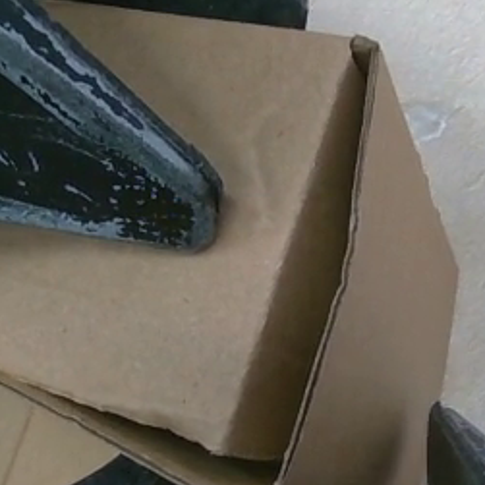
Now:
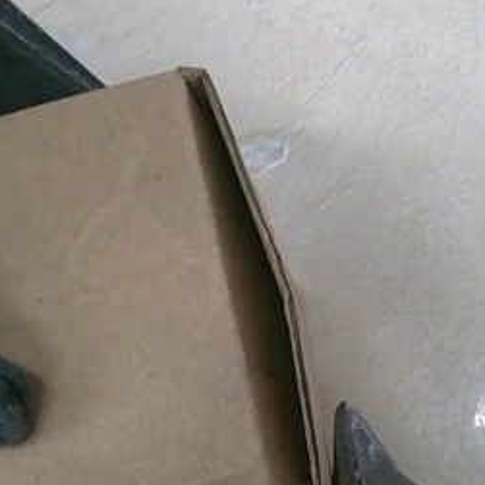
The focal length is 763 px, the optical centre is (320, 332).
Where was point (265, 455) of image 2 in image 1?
moved
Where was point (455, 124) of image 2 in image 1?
out of view
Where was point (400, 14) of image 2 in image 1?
out of view
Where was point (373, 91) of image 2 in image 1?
out of view
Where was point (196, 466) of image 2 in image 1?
moved
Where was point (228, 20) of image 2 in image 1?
out of view
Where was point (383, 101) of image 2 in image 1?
out of view
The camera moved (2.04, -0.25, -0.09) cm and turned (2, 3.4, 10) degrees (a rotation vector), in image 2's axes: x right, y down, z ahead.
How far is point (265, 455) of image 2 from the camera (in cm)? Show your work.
Match in image 1: it moved, so can't triangulate
Estimated depth ≈ 8.9 cm
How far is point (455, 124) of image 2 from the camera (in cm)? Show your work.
Match in image 1: out of view, so can't triangulate
Estimated depth ≈ 19.7 cm
